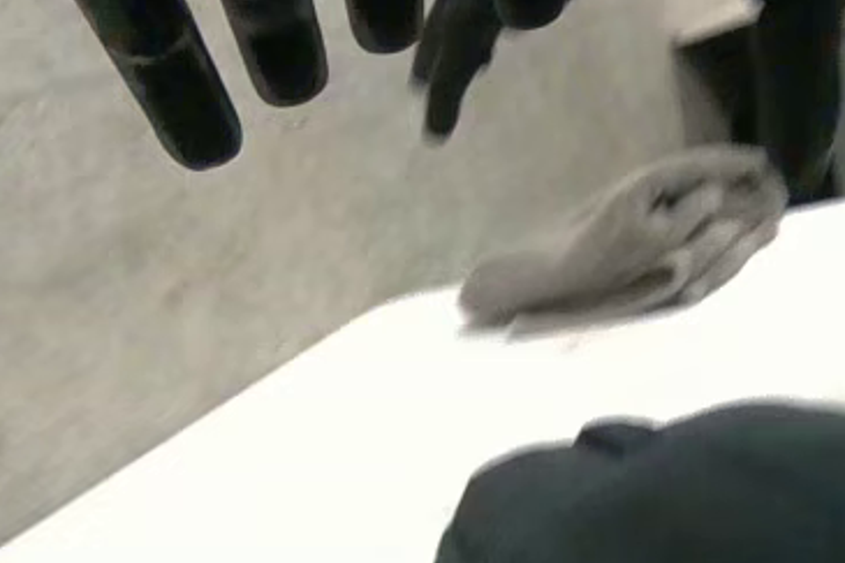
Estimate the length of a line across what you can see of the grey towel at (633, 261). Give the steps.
Real span ≈ 8.3 cm
Edge pixels: (598, 202), (659, 306)
Span in the image = √((659 - 598)² + (306 - 202)²) = 121 px
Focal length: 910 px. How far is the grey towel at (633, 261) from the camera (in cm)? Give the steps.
Distance = focal length × real span / span in the image = 910 × 8.3 / 121 = 62.4 cm
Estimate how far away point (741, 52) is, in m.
1.872
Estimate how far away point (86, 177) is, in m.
0.754
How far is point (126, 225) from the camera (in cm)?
77.9
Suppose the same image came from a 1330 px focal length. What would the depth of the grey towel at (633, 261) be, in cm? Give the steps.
Distance = focal length × real span / span in the image = 1330 × 8.3 / 121 = 91.2 cm
